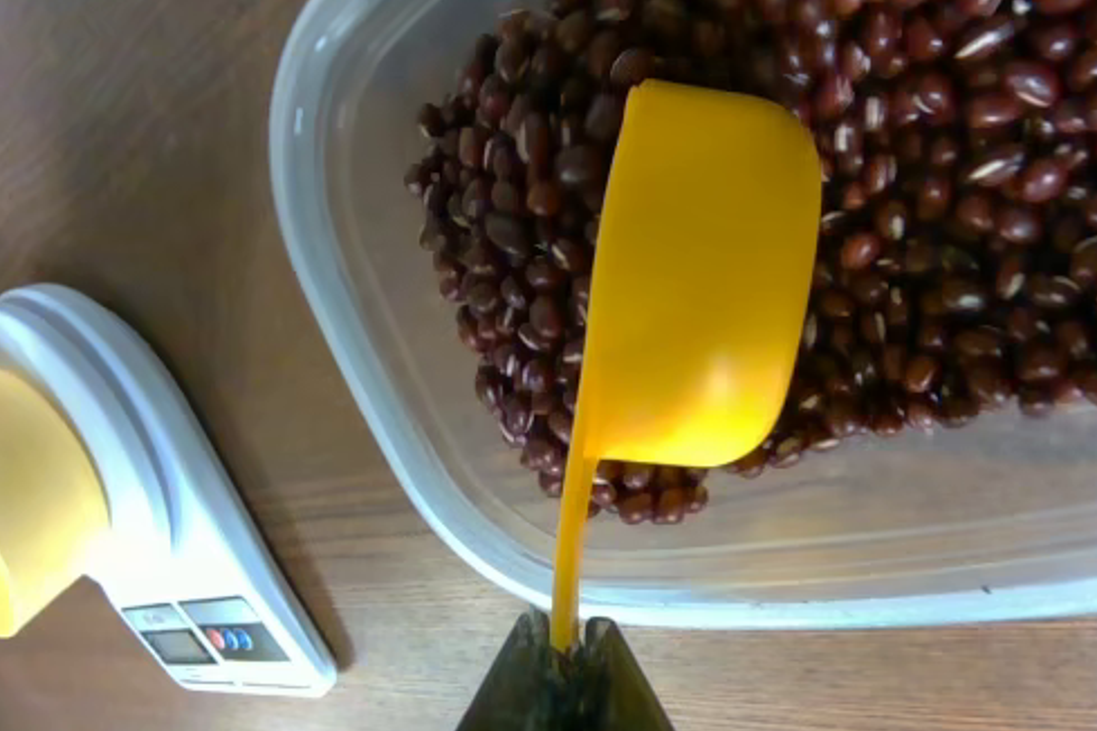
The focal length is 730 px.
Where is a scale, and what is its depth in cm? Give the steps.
Pixel: (187, 575)
Edge pixels: (15, 290), (262, 693)
Span in pixels = √((262 − 15)² + (693 − 290)²) = 473 px
Physical span ≈ 21.7 cm
Depth = focal length × physical span / span in pixels = 730 × 21.7 / 473 = 33.5 cm
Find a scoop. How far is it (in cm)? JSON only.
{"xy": [701, 283], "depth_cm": 10.1}
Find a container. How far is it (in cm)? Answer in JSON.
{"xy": [1080, 512], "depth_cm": 15.3}
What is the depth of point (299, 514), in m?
0.308
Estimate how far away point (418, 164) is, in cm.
14.0
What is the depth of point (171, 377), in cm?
31.2
